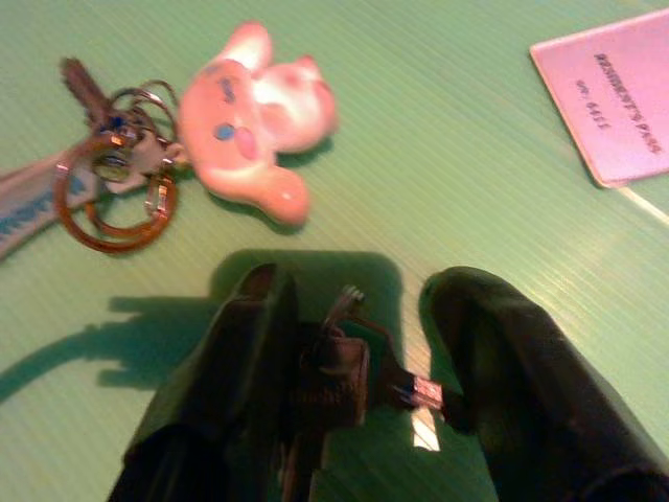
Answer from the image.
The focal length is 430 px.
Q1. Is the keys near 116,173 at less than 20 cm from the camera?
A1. Yes

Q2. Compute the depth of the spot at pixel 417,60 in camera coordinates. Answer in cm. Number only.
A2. 13.7

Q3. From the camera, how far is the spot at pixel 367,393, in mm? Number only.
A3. 99

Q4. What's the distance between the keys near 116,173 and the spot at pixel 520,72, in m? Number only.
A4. 0.123

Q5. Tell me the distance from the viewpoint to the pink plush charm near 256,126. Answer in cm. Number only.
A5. 10.2

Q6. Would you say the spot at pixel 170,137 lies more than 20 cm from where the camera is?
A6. No

